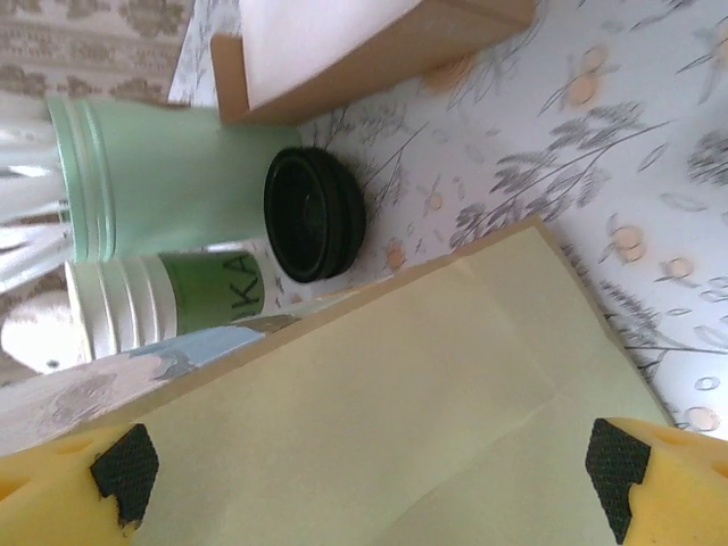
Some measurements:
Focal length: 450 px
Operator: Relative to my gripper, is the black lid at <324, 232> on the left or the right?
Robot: Left
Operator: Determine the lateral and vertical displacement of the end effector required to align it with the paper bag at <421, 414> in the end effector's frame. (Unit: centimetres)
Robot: Right by 1.6 centimetres, down by 2.5 centimetres
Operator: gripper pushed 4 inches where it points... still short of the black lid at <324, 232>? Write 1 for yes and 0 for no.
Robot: 1
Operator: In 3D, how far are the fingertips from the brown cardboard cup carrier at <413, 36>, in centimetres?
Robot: 15.6 centimetres
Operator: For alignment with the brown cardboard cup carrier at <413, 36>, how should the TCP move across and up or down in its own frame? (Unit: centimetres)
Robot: Right by 1.8 centimetres, up by 8.3 centimetres
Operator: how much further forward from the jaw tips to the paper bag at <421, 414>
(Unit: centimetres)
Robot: 3.5 centimetres
